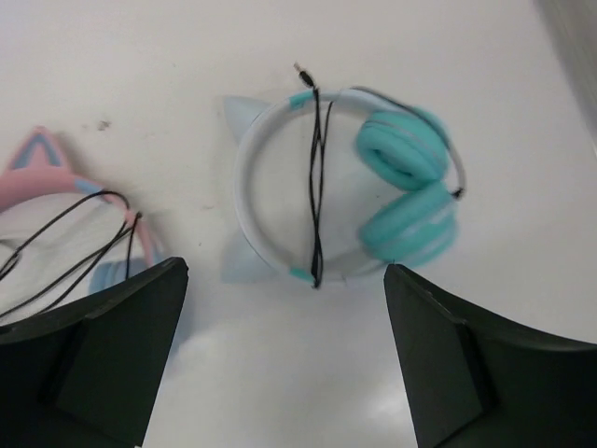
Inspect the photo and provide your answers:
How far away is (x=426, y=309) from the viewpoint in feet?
0.33

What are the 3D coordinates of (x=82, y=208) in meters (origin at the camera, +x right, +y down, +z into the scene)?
(-0.184, -0.016, 0.309)

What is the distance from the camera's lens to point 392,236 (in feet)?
0.99

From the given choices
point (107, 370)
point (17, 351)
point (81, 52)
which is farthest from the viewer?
point (81, 52)

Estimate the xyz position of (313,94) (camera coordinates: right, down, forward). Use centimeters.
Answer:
(1.4, -11.8, 32.6)

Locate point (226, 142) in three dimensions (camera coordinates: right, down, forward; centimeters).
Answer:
(-6.8, -8.0, 34.4)

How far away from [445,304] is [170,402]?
0.28 metres

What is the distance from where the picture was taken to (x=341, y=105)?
0.37 metres

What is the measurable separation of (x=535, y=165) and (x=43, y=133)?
49.0 cm

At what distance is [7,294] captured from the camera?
291 mm

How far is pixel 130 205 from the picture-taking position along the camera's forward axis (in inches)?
12.60

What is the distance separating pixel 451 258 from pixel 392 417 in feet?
0.54

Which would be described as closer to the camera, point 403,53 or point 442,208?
point 442,208

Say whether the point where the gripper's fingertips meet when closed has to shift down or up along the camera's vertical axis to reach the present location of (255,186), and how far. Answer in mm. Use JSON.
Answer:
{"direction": "up", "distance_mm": 55}

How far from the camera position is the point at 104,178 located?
31.9 centimetres

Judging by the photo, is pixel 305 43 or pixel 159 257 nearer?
pixel 159 257

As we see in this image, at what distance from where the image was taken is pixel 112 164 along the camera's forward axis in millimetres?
321

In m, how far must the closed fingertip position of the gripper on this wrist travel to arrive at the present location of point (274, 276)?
0.19

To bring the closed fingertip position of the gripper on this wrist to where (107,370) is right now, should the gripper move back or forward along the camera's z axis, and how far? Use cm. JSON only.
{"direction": "back", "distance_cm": 5.8}

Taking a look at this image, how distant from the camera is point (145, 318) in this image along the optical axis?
11.3 centimetres

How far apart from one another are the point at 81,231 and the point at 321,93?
0.24 m

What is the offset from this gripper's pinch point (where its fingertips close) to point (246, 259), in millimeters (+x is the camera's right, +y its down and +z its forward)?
(-41, 12, 184)

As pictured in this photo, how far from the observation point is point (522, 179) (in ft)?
1.33

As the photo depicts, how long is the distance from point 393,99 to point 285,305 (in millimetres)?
241

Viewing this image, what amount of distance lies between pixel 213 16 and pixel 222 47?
0.03 metres

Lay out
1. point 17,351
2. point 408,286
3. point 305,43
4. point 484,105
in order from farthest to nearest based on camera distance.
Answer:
point 484,105
point 305,43
point 408,286
point 17,351
